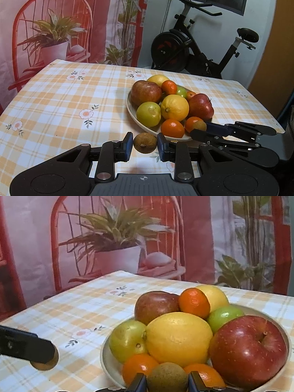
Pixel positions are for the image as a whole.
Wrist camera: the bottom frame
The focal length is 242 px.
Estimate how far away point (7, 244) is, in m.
0.57
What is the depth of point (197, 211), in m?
0.73
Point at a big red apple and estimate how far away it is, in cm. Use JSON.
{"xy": [247, 351], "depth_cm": 17.3}
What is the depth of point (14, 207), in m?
0.53
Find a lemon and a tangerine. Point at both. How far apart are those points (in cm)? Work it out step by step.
Lemon: pixel (178, 339), depth ≈ 20.8 cm
Tangerine: pixel (139, 364), depth ≈ 20.1 cm
Gap across the image ≈ 3.9 cm
Depth gap = 20.8 - 20.1 = 0.7 cm
Straight-line distance = √(gap across the image² + depth gap²) = √(3.9² + 0.7²) = 4.0 cm
